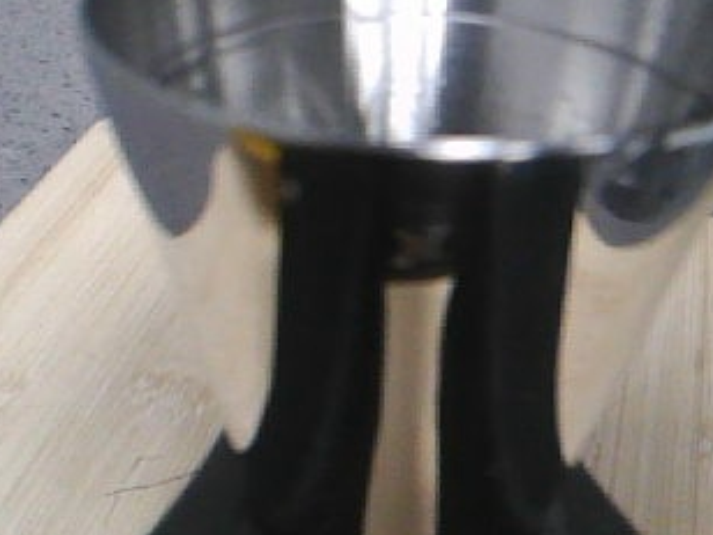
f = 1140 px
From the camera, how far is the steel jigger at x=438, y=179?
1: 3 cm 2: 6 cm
2

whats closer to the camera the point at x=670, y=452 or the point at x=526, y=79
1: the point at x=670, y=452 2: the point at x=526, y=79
2

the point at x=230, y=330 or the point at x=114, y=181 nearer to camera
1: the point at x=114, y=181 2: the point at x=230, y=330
2

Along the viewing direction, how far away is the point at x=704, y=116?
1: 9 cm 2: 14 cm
1

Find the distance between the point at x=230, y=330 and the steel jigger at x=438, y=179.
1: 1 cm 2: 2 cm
2

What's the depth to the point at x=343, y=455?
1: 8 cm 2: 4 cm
1

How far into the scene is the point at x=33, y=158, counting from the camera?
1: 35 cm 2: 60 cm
1

